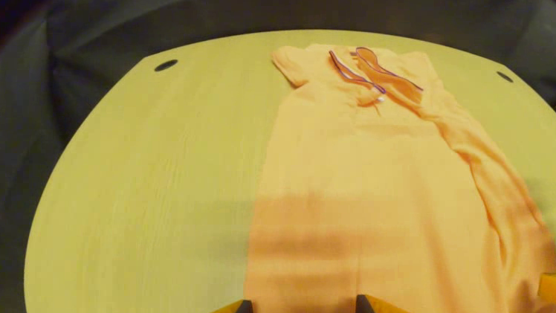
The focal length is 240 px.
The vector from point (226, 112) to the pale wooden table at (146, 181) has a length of 13.7 cm.
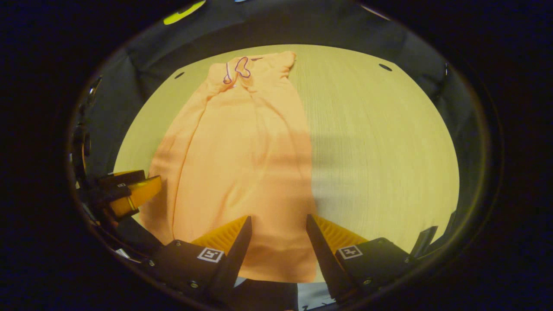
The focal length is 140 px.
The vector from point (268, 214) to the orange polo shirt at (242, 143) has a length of 10.9 cm.
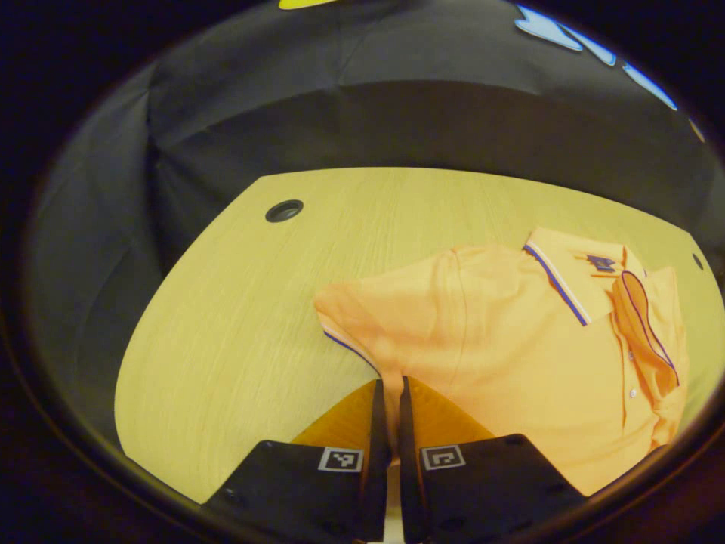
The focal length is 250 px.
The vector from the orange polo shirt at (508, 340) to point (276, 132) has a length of 50.0 cm.
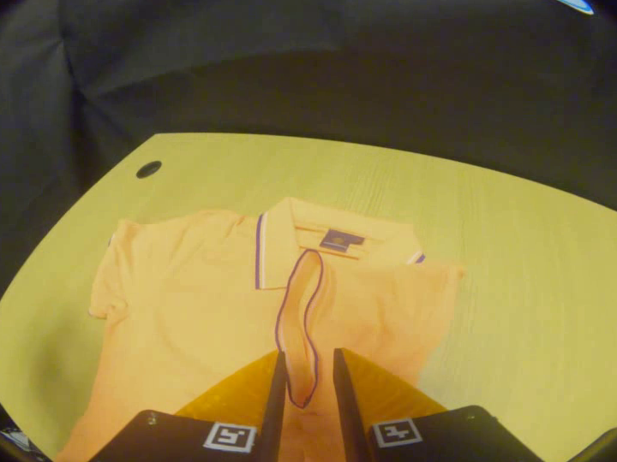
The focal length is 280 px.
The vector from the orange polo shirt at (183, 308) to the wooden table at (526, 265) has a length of 35.1 cm.
